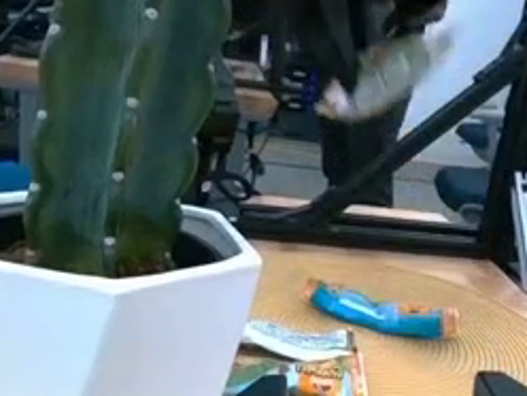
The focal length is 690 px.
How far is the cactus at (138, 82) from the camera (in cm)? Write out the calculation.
Physical size ≈ 6.5 cm
Endpoints: (42, 65), (213, 96)
Size in pixels = √((213 − 42)² + (96 − 65)²) = 174 px
Depth = focal length × physical size ÷ size in pixels = 690 × 6.5 ÷ 174 = 25.8 cm
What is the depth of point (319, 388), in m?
0.470
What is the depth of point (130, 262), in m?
0.306
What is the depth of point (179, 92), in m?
0.275
